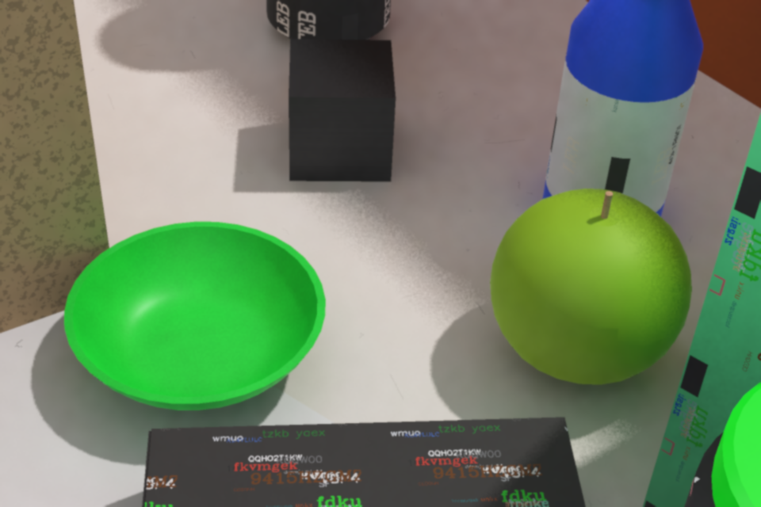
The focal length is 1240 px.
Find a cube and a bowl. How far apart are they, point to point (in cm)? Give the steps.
Cube: at (341, 110), depth ~ 50.9 cm
Bowl: at (195, 314), depth ~ 46.4 cm
Difference in the image plane ~ 9.8 cm
Depth difference = 50.9 - 46.4 = 4.5 cm
Distance = sqrt(difference in the image plane**2 + depth difference**2) = sqrt(9.8**2 + 4.5**2) = 10.8 cm
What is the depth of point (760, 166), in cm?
31.2
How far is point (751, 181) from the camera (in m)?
0.316
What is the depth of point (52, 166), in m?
0.426
